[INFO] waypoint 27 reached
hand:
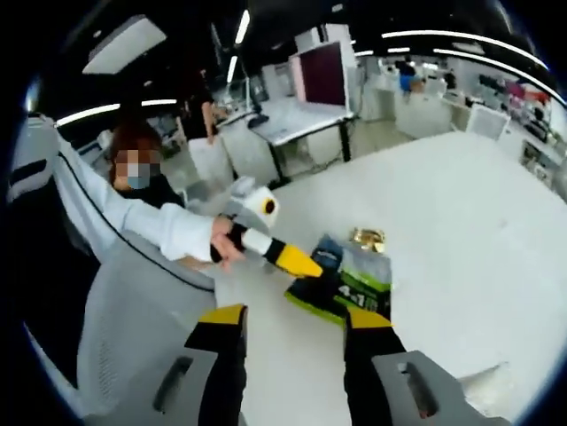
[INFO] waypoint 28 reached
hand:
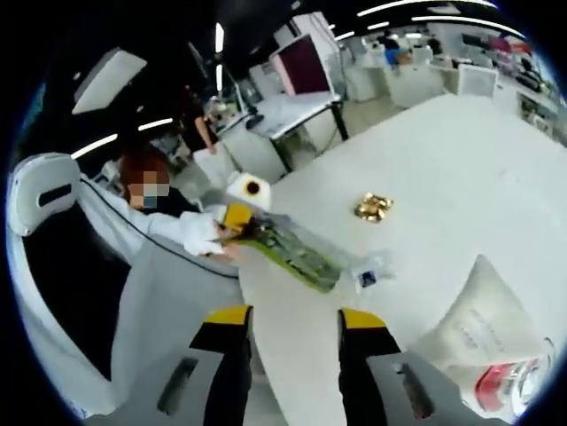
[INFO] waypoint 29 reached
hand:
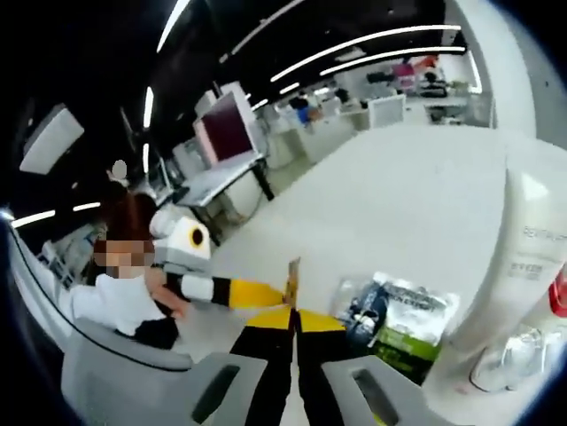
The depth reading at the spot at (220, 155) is 0.67 m.
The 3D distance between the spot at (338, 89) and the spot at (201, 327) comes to 4.53 m.
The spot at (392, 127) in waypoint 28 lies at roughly 0.50 m from the camera.
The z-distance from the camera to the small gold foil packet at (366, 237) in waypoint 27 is 0.31 m.
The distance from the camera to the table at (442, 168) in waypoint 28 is 0.30 m.
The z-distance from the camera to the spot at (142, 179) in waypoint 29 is 2.91 m.
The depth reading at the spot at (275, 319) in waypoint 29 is 0.09 m.
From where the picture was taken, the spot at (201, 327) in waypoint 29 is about 0.26 m away.
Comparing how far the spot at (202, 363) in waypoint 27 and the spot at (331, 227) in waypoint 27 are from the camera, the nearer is the spot at (202, 363) in waypoint 27.
